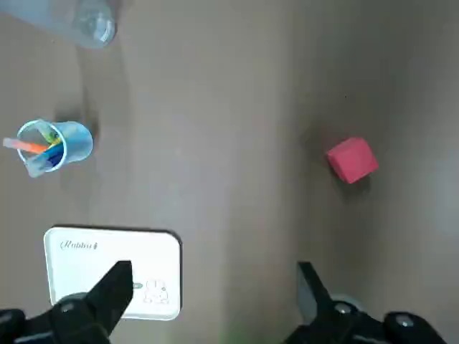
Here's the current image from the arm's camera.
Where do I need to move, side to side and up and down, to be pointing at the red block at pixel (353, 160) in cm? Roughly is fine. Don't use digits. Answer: Right twenty-two centimetres, up three centimetres.
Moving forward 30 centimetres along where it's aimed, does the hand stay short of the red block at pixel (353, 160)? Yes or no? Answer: Yes.
